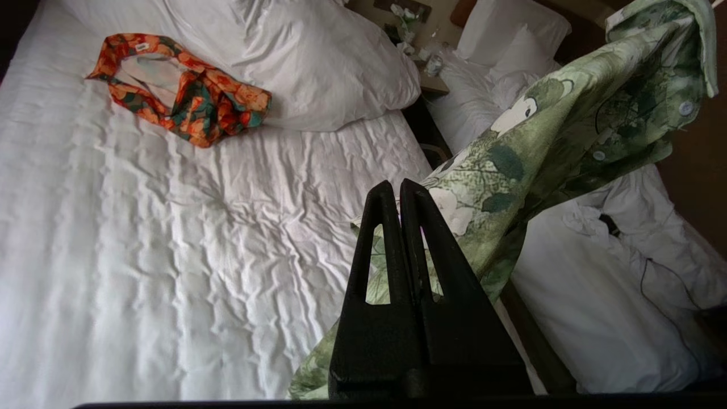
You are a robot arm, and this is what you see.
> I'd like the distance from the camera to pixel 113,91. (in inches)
Roughly 36 inches.
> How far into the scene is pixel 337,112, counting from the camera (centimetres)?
Maybe 116 centimetres.
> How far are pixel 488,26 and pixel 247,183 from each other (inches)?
I get 72 inches.
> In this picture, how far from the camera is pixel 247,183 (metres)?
0.94 metres from the camera.
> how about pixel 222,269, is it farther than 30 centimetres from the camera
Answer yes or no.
yes
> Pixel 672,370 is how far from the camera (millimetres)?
Somewhere near 1132 millimetres.
